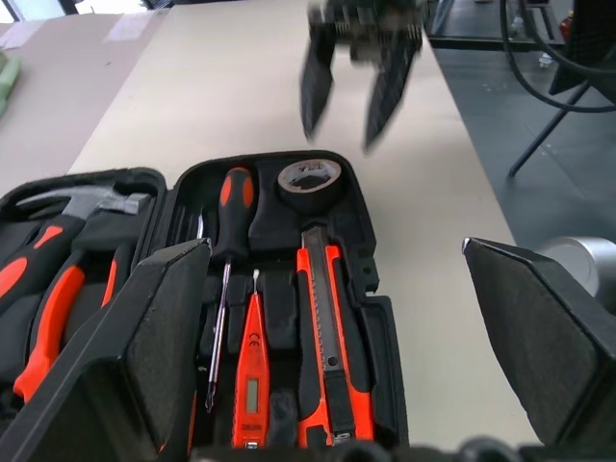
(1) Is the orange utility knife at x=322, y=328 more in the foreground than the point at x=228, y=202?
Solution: yes
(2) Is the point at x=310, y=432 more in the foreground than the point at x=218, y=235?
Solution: yes
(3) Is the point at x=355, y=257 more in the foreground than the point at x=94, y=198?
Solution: yes
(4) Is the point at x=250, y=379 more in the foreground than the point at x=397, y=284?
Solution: yes
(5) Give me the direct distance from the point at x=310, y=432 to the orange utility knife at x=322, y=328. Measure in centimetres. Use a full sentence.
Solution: The vector from the point at x=310, y=432 to the orange utility knife at x=322, y=328 has a length of 5.3 cm.
